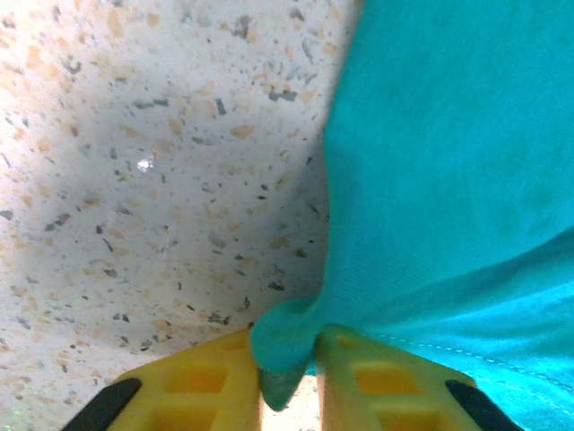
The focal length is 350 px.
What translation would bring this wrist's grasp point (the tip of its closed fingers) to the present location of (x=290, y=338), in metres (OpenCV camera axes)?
(-0.001, -0.007, -0.016)

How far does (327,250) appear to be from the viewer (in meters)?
0.080

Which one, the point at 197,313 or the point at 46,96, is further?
the point at 197,313

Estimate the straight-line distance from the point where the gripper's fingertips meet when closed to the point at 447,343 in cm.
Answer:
4.2

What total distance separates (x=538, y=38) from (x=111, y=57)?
0.076 m

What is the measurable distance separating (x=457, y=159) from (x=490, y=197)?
12mm

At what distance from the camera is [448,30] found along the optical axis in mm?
61

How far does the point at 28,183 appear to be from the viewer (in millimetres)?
70

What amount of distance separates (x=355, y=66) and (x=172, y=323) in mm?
73

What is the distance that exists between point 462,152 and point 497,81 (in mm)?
14

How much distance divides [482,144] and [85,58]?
0.253 feet

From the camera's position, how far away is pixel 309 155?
70 mm

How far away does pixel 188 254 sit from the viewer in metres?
0.080

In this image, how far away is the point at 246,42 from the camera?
60mm

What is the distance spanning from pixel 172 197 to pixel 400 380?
5.9 cm

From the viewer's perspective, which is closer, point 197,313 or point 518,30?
point 518,30

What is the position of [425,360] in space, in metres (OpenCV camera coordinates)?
(0.028, 0.029, 0.070)

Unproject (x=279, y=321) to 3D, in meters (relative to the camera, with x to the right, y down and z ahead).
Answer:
(-0.002, 0.026, 0.084)

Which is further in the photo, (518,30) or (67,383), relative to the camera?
(67,383)

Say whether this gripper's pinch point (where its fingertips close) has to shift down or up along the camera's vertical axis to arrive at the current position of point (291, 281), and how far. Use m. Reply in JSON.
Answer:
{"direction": "up", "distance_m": 0.018}

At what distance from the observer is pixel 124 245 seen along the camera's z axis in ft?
0.256

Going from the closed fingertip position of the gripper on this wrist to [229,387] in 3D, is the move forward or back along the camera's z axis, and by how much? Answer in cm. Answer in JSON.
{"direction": "back", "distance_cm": 3.1}

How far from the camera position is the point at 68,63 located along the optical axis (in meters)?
0.061

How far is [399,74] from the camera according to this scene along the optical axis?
6.3cm

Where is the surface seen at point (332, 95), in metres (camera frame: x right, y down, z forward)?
(0.008, -0.022, 0.065)
